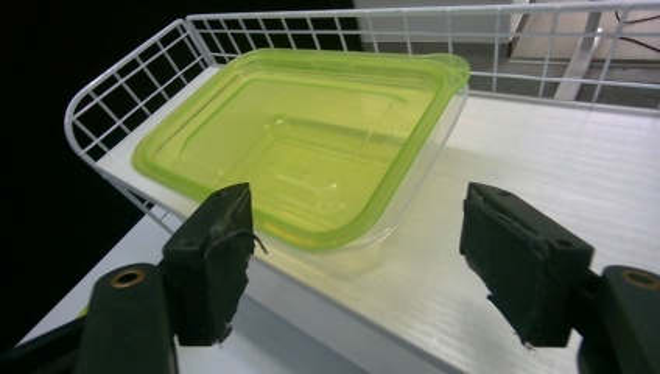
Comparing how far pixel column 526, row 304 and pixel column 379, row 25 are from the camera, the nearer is pixel column 526, row 304.
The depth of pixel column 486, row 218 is 0.087 m.
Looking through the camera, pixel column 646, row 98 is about 1.273 m away.
